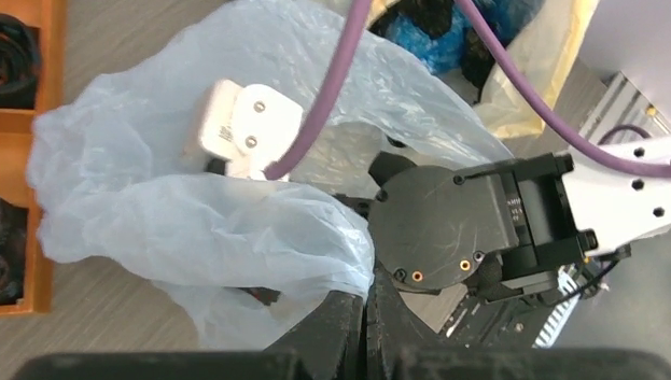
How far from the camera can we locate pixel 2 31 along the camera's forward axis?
1.427ft

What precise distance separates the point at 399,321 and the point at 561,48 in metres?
0.404

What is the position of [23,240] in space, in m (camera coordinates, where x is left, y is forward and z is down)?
(0.257, 0.399, 0.042)

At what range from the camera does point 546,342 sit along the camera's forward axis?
1.786ft

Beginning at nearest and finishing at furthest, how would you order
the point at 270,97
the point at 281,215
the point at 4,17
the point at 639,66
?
the point at 281,215 → the point at 270,97 → the point at 4,17 → the point at 639,66

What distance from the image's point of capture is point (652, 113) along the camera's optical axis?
702 millimetres

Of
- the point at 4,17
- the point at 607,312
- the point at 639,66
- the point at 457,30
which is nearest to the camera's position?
the point at 4,17

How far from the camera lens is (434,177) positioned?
0.684 feet

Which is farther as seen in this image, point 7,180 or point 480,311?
point 480,311

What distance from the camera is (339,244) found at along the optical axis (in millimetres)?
133

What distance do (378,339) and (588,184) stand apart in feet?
0.703

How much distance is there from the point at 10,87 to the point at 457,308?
485 millimetres

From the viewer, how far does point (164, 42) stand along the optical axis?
528 mm

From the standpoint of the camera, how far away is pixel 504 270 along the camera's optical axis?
0.267m

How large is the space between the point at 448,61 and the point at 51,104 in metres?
0.429

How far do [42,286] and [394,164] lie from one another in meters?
0.348

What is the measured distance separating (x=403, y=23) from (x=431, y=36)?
3.5 cm

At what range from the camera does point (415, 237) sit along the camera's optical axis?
20.2 centimetres

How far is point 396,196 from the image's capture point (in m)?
0.207

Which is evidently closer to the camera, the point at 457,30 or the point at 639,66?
the point at 457,30

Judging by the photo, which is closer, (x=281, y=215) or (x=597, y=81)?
(x=281, y=215)

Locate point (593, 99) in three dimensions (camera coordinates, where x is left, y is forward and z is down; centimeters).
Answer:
(-39.2, 68.2, -13.7)

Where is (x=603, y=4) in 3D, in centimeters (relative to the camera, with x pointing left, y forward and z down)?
(-38.7, 65.4, -26.8)
